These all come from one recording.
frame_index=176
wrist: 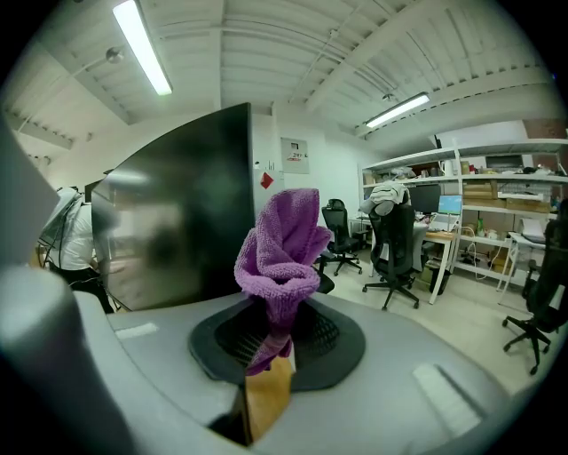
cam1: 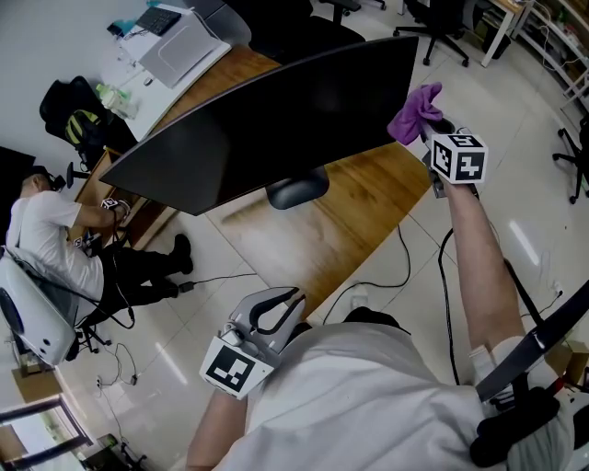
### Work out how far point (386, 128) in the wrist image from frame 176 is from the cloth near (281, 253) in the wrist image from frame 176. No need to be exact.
3.6 metres

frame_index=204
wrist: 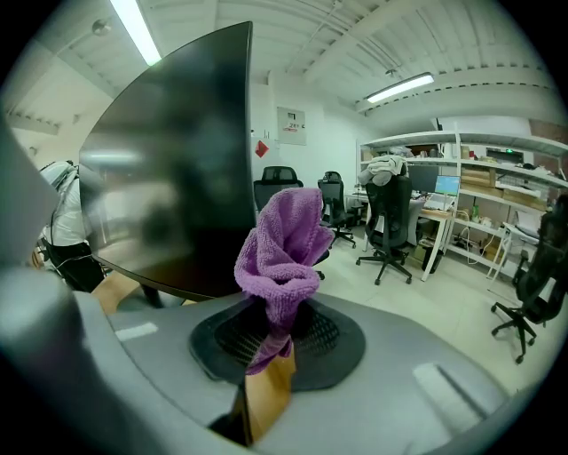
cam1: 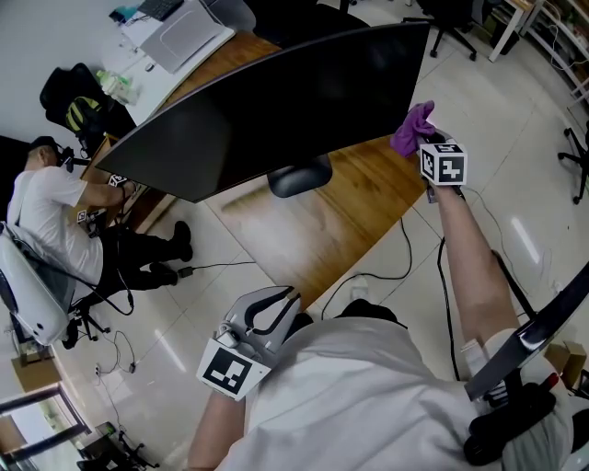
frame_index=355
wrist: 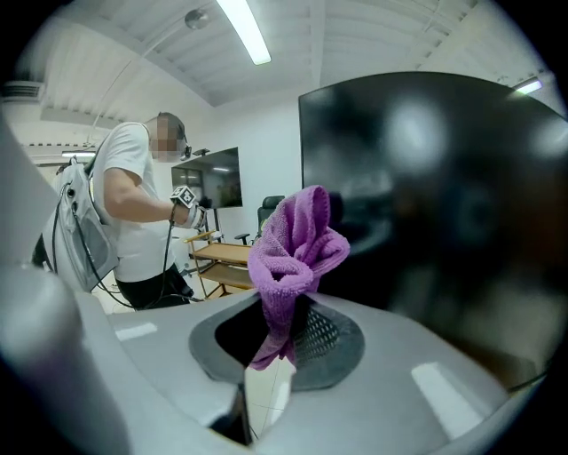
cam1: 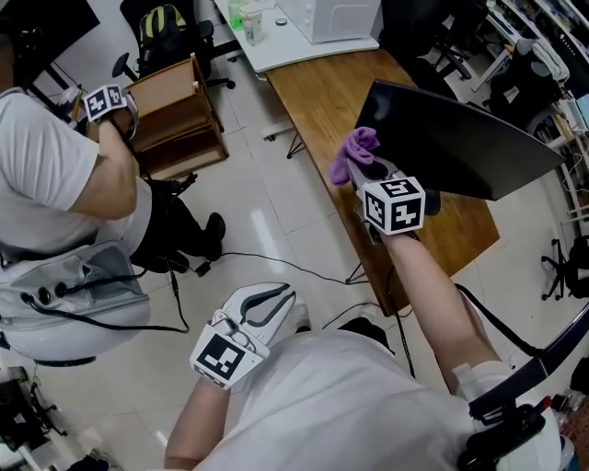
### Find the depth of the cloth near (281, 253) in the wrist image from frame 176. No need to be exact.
0.1 metres

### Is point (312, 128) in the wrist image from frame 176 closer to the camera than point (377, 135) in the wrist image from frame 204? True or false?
True

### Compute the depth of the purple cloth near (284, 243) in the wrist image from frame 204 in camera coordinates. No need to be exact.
0.1 metres

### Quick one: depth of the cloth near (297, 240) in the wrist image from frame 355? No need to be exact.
0.1 metres

